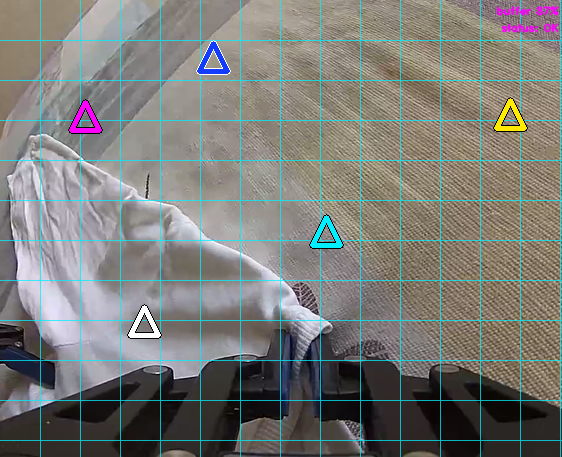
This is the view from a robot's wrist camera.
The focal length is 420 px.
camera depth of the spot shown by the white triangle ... 22.0 cm
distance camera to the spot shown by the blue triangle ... 29.7 cm
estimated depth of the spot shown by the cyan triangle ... 17.5 cm
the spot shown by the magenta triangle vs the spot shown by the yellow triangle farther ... the spot shown by the magenta triangle
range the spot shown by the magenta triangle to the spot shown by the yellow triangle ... 43.9 cm
